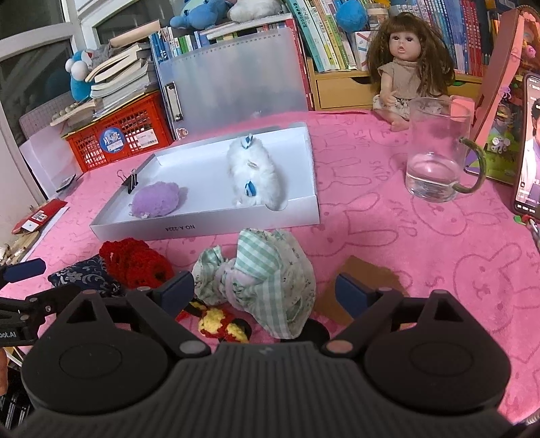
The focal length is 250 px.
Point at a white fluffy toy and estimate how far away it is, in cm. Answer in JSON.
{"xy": [255, 177], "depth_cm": 23.0}
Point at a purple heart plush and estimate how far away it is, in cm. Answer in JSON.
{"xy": [155, 204], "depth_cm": 30.7}
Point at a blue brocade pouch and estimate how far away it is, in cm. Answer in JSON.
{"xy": [81, 278], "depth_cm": 19.1}
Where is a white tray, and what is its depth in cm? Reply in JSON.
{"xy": [203, 231], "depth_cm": 26.6}
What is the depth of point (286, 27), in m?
0.434
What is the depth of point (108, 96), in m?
0.520
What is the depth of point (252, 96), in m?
0.532
